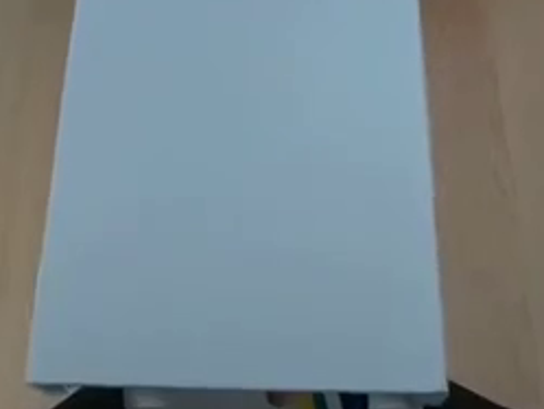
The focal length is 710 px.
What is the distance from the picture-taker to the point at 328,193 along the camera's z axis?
91 mm

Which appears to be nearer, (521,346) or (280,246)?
(280,246)

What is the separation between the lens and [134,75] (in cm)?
9.8

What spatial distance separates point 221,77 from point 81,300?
0.117ft

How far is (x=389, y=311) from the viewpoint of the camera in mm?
84

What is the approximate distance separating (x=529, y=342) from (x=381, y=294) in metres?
0.06

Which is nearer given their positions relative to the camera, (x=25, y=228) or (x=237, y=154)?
(x=237, y=154)

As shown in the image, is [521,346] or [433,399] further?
[521,346]

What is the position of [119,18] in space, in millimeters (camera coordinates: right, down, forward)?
(-22, -26, 102)

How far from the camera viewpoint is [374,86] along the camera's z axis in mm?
98

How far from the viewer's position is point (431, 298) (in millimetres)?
85

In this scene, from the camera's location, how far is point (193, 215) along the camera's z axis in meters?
0.09

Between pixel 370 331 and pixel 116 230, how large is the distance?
33mm

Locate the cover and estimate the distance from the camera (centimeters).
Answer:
(247, 123), 9.5 centimeters

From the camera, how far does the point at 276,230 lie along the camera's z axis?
0.09m

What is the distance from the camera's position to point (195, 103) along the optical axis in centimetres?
9.6

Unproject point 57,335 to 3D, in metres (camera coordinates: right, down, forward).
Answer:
(-0.026, 0.016, 0.082)

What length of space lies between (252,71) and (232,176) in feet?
0.05
